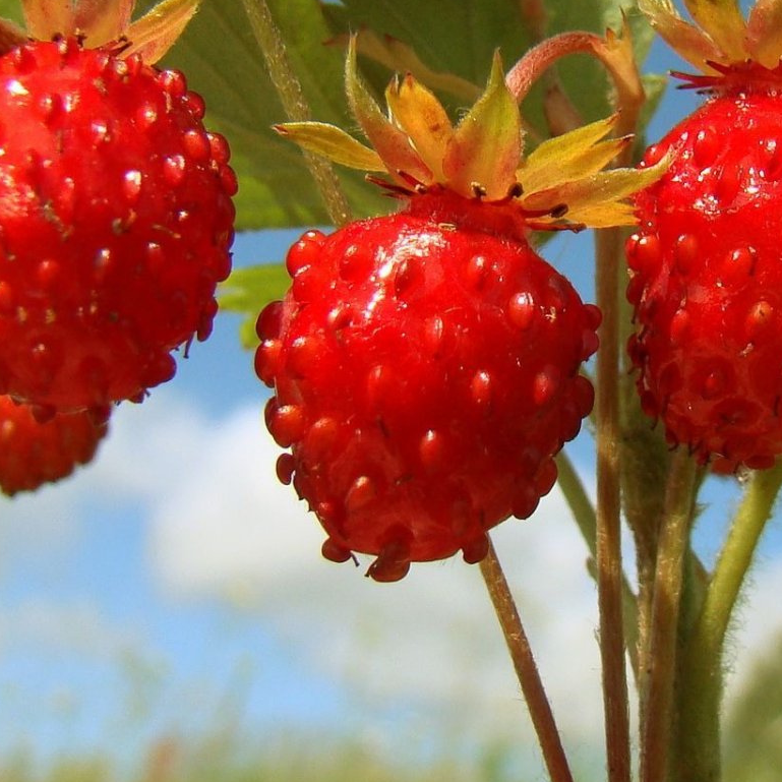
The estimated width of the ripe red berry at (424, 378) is fourteen millimetres.
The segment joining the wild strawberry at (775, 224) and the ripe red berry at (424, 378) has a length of fourteen millimetres.
